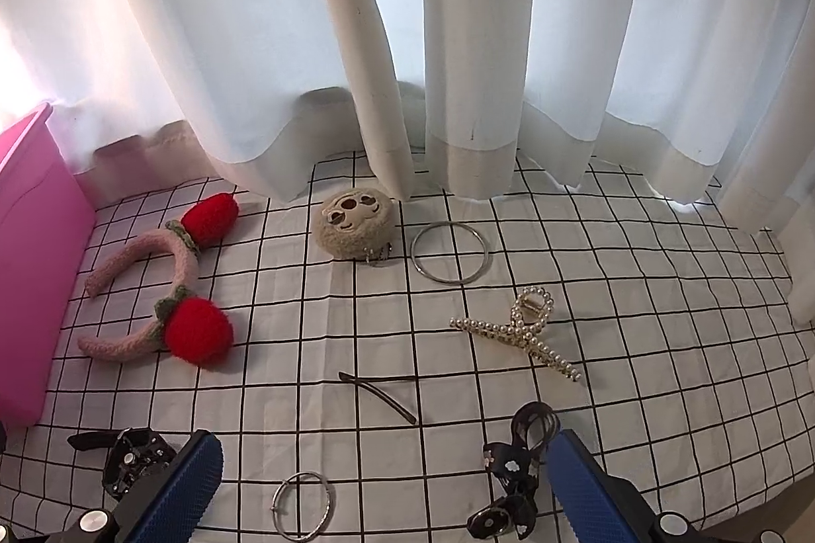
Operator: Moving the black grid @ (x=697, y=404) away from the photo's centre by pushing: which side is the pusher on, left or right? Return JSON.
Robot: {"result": "left"}
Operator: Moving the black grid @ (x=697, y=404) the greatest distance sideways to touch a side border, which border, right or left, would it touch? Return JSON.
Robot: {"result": "left"}
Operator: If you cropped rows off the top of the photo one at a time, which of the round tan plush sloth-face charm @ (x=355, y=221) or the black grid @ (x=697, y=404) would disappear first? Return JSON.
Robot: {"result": "the round tan plush sloth-face charm"}
